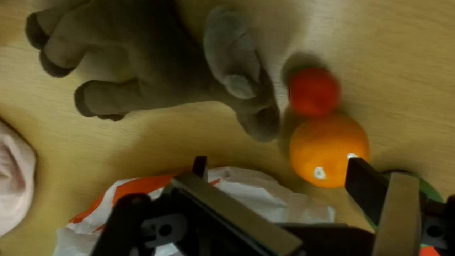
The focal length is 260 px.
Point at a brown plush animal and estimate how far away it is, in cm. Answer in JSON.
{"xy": [160, 71], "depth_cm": 20.2}
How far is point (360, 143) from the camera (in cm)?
23.6
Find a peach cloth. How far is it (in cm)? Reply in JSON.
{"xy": [14, 177], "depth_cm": 31.8}
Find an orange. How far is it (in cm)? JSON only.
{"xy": [327, 151], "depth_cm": 23.5}
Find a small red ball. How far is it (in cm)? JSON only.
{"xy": [314, 93], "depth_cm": 21.9}
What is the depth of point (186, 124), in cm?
29.4
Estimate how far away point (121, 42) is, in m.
0.200
